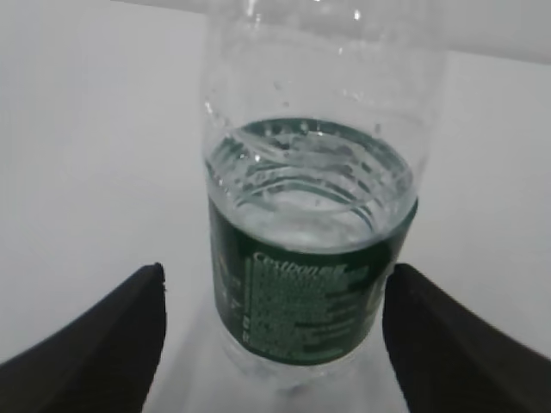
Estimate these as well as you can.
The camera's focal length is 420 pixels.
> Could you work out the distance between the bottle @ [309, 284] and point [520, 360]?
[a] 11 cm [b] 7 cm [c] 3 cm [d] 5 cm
d
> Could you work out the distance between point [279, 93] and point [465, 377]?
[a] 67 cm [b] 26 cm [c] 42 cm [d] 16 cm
b
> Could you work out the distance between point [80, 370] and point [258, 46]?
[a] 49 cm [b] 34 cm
b
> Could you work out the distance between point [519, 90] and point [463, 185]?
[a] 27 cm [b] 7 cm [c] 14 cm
c
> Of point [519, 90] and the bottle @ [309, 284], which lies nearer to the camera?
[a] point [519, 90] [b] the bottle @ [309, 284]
b
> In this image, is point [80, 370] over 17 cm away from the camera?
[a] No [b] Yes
a
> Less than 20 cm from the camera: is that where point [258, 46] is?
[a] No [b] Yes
a
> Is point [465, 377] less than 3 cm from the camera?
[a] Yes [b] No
b
